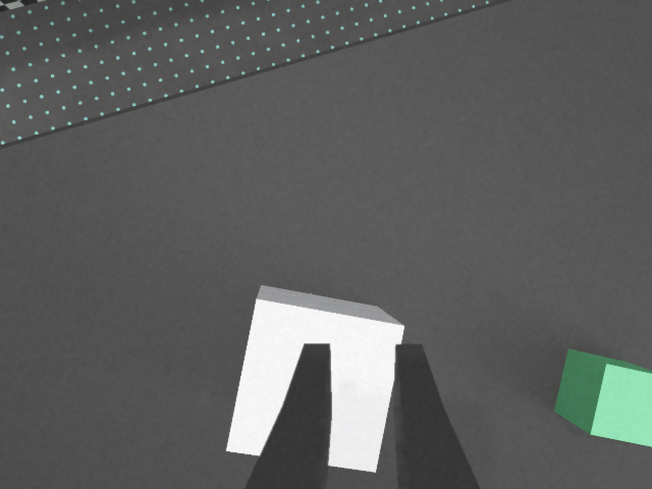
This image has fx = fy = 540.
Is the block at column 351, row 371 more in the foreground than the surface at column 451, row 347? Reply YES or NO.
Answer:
YES
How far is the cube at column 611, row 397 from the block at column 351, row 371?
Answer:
around 10.2 cm
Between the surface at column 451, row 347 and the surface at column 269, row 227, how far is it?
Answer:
around 8.7 cm
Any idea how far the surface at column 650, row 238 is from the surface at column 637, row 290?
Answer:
around 2.3 cm
